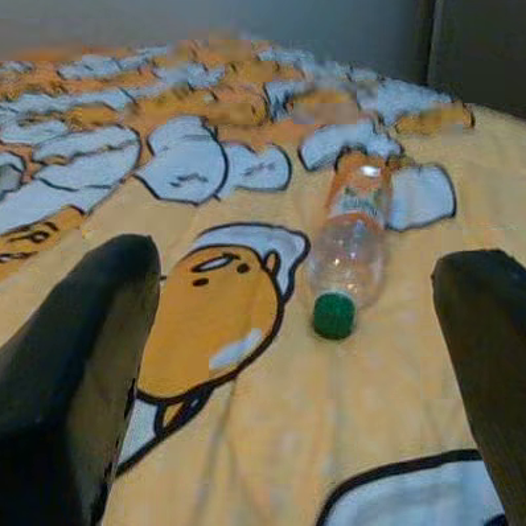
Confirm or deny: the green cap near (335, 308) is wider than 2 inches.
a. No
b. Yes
a
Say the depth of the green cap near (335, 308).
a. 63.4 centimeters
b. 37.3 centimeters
b
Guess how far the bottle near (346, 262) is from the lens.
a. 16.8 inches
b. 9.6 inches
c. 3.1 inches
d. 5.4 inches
a
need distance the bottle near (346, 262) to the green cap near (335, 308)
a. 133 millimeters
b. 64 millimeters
b
